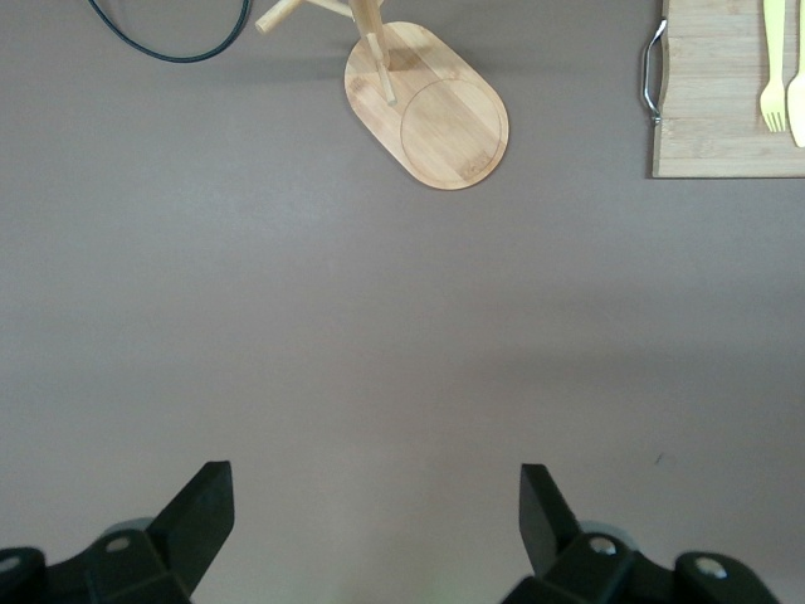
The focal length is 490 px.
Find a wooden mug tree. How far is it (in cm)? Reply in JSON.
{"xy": [429, 107], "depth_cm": 57.6}
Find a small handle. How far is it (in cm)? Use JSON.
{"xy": [663, 22], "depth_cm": 54.9}
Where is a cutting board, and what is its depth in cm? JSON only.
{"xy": [711, 135], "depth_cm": 56.1}
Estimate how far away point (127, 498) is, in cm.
67.1
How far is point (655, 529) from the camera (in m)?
0.646
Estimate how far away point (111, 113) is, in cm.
60.1
